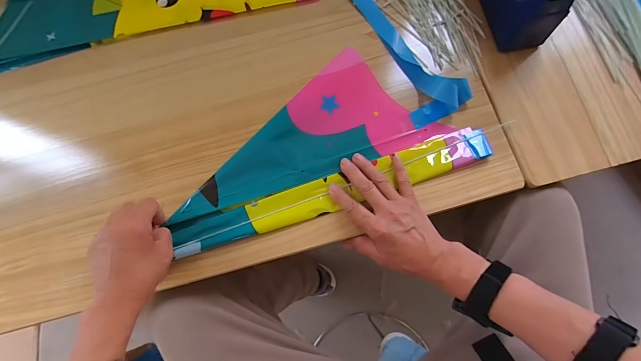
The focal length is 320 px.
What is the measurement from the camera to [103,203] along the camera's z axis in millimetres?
450

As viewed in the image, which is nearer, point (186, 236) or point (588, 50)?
point (186, 236)

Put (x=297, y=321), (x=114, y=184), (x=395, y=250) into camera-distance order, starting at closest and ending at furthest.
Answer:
(x=395, y=250), (x=114, y=184), (x=297, y=321)

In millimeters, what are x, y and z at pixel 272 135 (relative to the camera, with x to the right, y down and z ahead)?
(-66, -62, 446)

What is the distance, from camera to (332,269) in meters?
0.914

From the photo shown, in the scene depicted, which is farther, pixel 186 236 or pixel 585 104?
pixel 585 104

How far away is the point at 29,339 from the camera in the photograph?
1.885 ft

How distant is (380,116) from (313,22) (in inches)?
7.48

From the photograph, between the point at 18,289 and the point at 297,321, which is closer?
the point at 18,289

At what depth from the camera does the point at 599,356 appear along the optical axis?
274 mm

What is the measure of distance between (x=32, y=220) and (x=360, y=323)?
0.755 m

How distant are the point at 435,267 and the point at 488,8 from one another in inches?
15.57

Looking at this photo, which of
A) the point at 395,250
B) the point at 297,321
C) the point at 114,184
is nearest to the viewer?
the point at 395,250

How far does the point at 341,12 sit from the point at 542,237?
0.436m

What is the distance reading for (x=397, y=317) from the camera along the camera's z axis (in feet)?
2.864

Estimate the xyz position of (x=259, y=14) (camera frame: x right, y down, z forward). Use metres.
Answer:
(-0.097, -0.261, 0.511)

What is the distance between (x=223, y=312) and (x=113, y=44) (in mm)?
441

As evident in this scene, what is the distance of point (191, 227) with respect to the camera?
1.413 feet

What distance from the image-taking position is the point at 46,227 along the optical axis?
0.444 m

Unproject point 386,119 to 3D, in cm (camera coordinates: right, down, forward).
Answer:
(9.3, -8.7, 46.1)

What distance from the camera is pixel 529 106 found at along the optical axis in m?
0.469

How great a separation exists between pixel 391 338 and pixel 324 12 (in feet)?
1.719

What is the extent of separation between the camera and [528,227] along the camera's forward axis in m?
0.426
